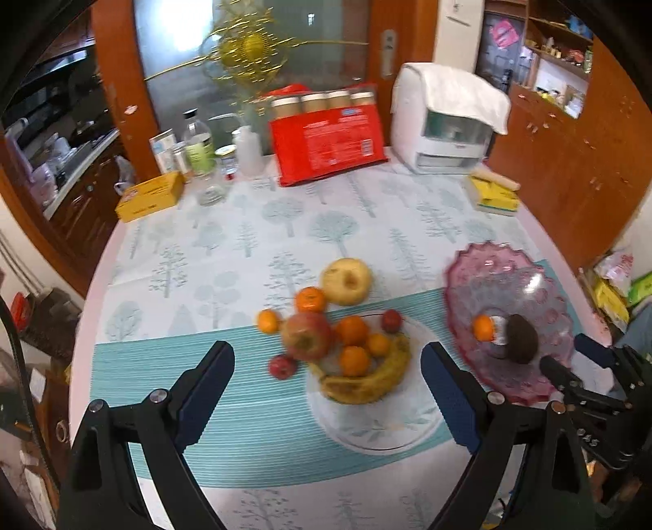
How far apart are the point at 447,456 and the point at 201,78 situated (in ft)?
3.02

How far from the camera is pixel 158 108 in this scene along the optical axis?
458 mm

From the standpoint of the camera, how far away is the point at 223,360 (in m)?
0.10

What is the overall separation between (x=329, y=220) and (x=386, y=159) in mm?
294

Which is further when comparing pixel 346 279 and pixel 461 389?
pixel 346 279

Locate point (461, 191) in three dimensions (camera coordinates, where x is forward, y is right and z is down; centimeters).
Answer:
(56.2, 35.8, -22.5)

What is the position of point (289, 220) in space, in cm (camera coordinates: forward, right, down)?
(48.3, -6.9, -11.0)

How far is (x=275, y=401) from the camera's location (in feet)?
0.96

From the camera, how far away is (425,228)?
0.48 meters

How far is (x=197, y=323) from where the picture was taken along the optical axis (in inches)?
13.93

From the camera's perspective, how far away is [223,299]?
38.0 centimetres

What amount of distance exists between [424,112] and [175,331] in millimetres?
655

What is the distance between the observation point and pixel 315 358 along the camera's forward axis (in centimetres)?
29.1

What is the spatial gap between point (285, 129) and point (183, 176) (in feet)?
1.07

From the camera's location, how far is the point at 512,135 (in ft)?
4.71

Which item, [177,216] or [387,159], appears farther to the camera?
[387,159]

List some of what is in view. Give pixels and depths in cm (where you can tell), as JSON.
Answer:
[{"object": "frosted glass door", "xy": [253, 82]}, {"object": "bench", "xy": [245, 244], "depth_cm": 44.6}]

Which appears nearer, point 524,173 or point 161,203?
point 161,203
